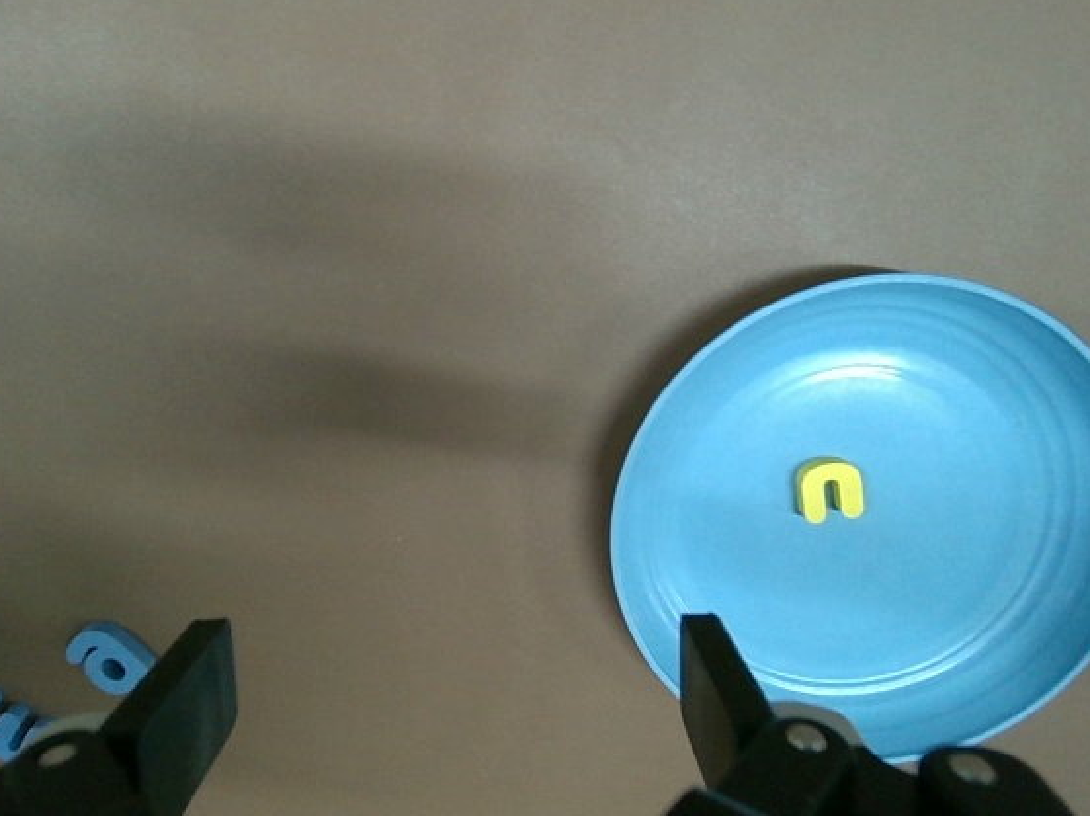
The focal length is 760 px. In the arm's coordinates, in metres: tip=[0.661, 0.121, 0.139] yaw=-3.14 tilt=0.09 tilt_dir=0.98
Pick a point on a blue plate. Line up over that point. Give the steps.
Blue plate: pixel (930, 615)
Going straight down, the gripper lands at: (495, 432)
Gap right in the picture ≈ 0.177 m
Gap up in the picture ≈ -0.076 m
Picture right, in the arm's axes = (cos(yaw), sin(yaw)) = (cos(-3.14), sin(-3.14)) = (-1.000, -0.002)
Picture up, in the arm's axes = (-sin(yaw), cos(yaw)) = (0.002, -1.000)
Move = gap right × picture right + gap up × picture up = 0.177 × (-1.000, -0.002) + (-0.076) × (0.002, -1.000) = (-0.177, 0.076) m
Target = tip + move = (0.661, 0.121) + (-0.177, 0.076) = (0.484, 0.197) m
Length of the move = √((-0.177)² + 0.076²) = 0.193 m
Lined up before the move (within 0.02 m)? 0.193 ≥ 0.02, so no
